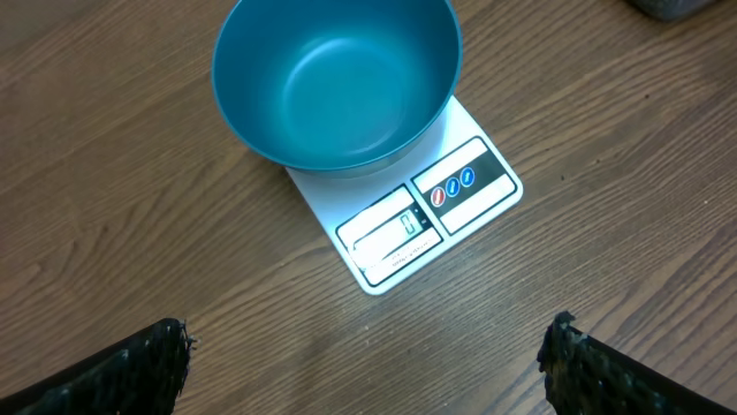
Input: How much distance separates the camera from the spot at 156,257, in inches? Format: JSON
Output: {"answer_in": 13.0}
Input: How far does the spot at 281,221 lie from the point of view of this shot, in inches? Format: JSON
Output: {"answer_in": 12.9}
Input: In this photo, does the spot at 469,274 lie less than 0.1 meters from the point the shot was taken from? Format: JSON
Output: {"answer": false}
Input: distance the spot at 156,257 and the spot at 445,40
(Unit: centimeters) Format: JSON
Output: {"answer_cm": 29.9}
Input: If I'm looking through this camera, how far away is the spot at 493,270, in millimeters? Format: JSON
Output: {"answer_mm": 298}
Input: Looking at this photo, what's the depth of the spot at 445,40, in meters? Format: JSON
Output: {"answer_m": 0.259}
